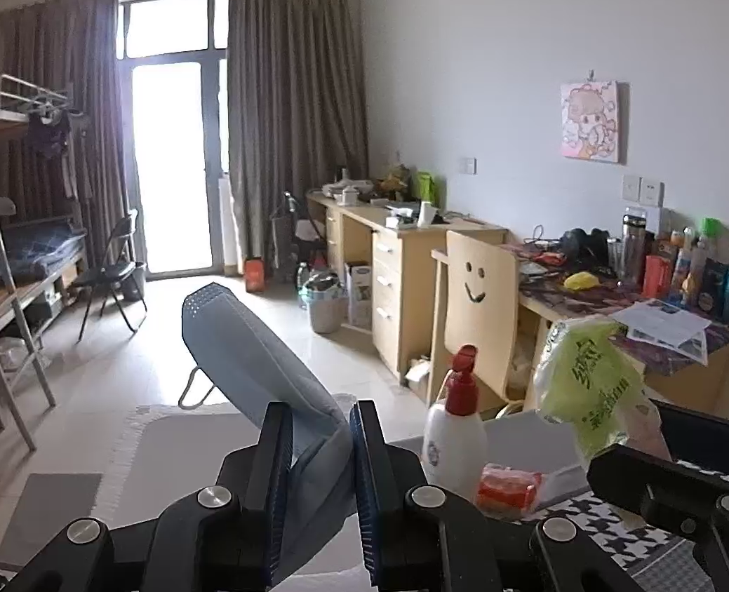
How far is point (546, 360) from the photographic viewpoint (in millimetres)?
138

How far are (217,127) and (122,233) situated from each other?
1459 millimetres

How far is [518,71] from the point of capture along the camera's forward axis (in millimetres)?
1706

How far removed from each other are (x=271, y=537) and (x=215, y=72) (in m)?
3.974

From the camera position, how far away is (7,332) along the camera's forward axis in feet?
6.033

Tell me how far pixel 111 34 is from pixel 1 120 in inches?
66.26

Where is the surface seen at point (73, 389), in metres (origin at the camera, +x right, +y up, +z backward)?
(-1.493, -0.487, -1.831)

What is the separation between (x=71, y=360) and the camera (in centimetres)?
212.4

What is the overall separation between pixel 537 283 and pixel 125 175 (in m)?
3.359

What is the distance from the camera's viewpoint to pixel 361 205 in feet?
8.849

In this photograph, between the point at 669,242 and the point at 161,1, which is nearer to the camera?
the point at 669,242

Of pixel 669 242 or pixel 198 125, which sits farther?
pixel 198 125

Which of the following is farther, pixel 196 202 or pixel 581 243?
pixel 196 202

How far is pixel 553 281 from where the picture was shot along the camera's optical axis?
1.163m

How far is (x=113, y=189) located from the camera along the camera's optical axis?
306.4cm

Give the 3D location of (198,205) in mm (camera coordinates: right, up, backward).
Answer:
(-1454, 811, -3562)

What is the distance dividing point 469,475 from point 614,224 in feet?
4.544

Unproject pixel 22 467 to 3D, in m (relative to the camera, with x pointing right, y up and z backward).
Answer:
(-1.355, -0.696, -1.229)

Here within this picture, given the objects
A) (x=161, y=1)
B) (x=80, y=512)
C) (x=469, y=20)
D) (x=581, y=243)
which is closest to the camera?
(x=80, y=512)

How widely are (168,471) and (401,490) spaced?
0.879 ft

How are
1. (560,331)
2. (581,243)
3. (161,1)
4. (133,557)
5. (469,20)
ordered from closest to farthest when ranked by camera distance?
(133,557), (560,331), (581,243), (469,20), (161,1)

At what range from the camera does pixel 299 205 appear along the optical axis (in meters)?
3.354

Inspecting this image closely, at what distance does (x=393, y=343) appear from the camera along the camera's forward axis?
2.076m
